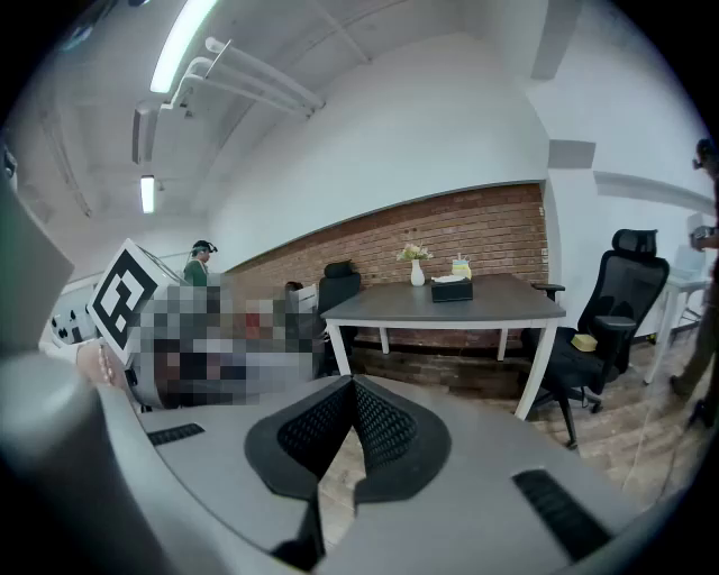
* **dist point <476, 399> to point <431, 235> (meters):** 1.274
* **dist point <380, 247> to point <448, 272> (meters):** 0.639
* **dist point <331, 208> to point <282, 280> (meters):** 1.310
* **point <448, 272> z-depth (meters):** 1.298
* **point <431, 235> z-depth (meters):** 1.287
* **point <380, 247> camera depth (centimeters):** 152.5
